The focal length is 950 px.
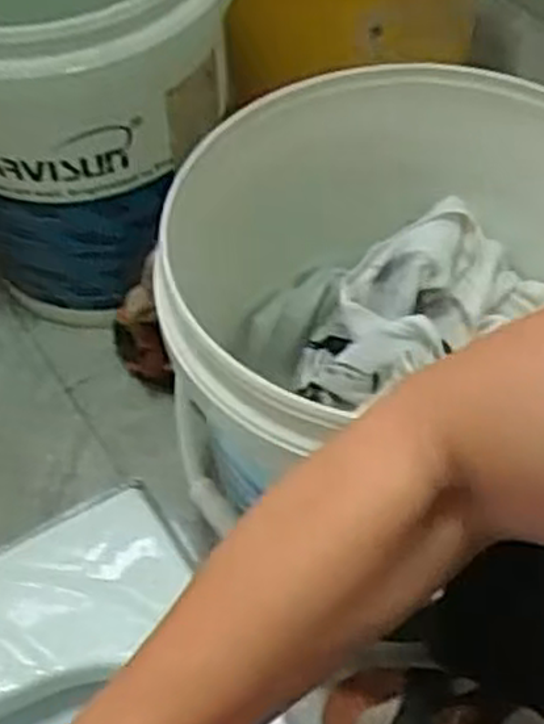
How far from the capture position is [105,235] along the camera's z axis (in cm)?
82.0

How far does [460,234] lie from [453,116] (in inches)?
3.12

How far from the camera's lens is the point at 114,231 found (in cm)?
82.0

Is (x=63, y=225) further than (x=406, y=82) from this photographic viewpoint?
Yes

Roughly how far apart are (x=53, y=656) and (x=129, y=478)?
0.164 metres

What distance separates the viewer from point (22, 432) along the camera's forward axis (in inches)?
33.37

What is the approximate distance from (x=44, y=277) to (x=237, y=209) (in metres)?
0.245

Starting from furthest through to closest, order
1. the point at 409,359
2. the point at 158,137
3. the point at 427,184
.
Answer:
the point at 158,137 > the point at 427,184 > the point at 409,359

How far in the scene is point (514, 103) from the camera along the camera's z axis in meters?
0.632

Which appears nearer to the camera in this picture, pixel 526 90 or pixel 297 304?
pixel 526 90

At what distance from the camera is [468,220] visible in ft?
2.169

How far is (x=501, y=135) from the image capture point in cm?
64.9

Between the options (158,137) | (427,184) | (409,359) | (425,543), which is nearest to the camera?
(425,543)

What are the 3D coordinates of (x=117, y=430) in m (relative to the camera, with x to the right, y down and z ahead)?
(-0.141, 0.062, 0.863)

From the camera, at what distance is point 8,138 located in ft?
2.356

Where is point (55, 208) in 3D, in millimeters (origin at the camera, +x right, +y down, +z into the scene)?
(-181, -129, 790)

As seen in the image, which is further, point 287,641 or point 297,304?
point 297,304

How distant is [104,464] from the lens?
84.5 cm

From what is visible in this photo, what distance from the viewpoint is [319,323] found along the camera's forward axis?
2.358ft

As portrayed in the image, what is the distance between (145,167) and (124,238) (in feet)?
0.243

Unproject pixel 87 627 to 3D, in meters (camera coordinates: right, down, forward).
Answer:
(-0.150, 0.216, 0.771)

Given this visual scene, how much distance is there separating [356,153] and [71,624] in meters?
0.434

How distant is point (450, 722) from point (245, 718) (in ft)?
1.100
